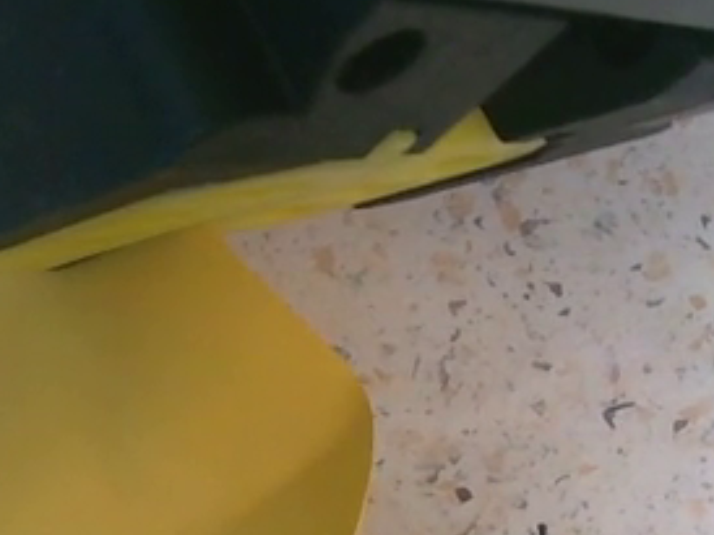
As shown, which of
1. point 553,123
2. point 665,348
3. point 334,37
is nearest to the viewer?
point 334,37

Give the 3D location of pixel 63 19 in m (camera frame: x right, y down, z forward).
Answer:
(-0.019, -0.016, 0.065)

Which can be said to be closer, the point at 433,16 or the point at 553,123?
the point at 433,16

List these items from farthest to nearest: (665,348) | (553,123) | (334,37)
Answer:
(665,348)
(553,123)
(334,37)

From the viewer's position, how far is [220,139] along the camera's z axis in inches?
2.41

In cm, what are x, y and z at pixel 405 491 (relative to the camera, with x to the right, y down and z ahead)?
(0.7, 3.1, 13.7)

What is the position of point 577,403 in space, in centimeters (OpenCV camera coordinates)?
(3.0, 1.8, 13.7)

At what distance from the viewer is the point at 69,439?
0.139m

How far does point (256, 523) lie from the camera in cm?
13.5

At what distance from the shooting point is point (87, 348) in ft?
0.461

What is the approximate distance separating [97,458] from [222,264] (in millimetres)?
32

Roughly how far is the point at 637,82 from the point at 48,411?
0.095 meters

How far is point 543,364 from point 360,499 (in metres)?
0.031

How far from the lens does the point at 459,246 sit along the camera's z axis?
5.65 inches

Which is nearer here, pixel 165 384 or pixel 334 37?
pixel 334 37

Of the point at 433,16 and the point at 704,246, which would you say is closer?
the point at 433,16

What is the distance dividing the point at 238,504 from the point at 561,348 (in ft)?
0.160

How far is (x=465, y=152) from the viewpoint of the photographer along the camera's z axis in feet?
0.289

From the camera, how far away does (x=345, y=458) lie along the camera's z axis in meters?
0.138

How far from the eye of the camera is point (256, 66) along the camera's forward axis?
0.062 m

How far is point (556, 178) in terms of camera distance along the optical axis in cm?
14.4

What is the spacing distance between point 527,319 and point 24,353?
7.1 cm
